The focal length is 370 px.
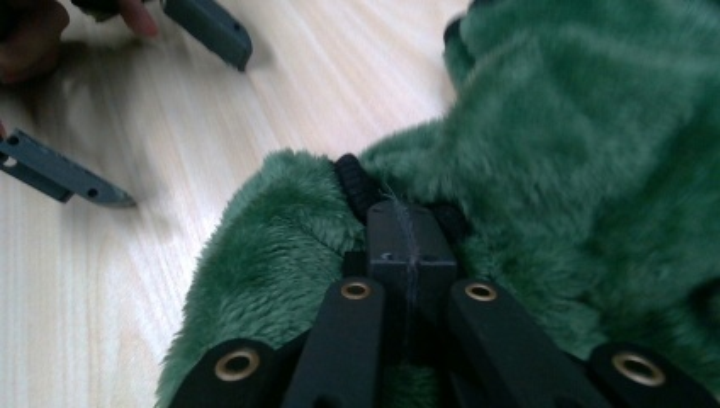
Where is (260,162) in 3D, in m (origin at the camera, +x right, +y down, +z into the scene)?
(-0.041, -0.017, 0.154)

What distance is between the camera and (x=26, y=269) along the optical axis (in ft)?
0.490

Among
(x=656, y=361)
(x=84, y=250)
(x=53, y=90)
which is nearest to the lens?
(x=656, y=361)

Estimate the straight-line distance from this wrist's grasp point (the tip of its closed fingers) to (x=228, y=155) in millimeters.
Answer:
85

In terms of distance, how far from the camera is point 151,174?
16.1 centimetres

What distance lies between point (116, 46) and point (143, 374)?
0.182m

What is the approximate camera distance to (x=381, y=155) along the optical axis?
12.4 centimetres

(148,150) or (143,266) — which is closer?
(143,266)

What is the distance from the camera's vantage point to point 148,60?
0.198m

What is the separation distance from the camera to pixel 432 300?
0.249 ft

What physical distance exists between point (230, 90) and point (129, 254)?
0.280 ft

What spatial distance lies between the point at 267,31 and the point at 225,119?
0.058 meters

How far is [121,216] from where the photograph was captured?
0.504ft

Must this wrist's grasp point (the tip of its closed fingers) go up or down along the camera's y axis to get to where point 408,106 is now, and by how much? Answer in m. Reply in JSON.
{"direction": "up", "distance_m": 0.047}

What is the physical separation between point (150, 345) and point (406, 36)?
0.543 ft

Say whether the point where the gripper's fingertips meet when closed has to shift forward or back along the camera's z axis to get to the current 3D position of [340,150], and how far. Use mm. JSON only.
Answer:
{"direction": "forward", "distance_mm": 38}

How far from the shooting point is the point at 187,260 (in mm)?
139

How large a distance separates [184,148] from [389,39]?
10.7 centimetres

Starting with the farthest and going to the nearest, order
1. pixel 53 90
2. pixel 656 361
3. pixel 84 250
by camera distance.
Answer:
1. pixel 53 90
2. pixel 84 250
3. pixel 656 361

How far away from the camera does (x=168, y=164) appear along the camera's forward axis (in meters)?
0.162

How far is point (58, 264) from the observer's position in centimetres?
14.8

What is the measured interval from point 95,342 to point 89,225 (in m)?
0.051

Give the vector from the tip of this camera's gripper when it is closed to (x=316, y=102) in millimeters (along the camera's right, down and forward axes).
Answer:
(-28, -51, 51)

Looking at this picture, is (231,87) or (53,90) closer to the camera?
(231,87)

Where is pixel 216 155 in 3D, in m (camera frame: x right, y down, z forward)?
(-0.062, -0.021, 0.160)

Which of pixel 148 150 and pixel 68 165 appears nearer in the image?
pixel 68 165

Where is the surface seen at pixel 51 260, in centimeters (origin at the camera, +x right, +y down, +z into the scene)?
(-12.6, 2.3, 14.9)
